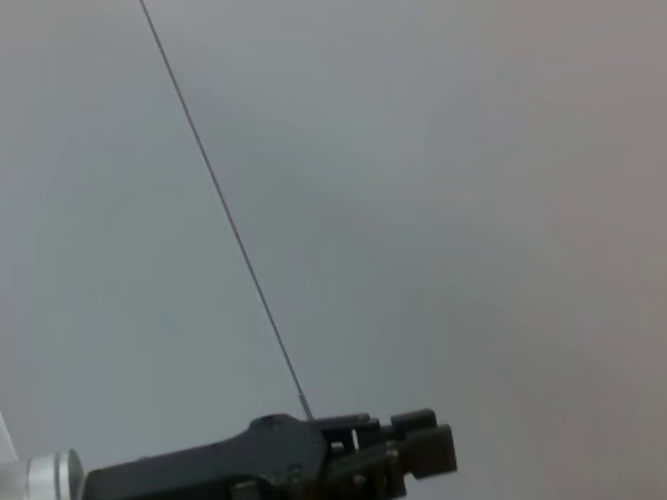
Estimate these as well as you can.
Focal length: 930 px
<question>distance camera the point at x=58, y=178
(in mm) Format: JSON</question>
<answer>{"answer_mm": 906}</answer>
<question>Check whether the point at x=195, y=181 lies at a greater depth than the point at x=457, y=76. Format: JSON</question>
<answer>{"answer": true}</answer>
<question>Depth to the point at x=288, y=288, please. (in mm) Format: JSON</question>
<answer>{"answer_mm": 764}</answer>
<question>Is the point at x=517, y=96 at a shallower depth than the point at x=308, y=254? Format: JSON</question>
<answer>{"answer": true}</answer>
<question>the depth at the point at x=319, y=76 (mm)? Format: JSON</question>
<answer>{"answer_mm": 718}</answer>
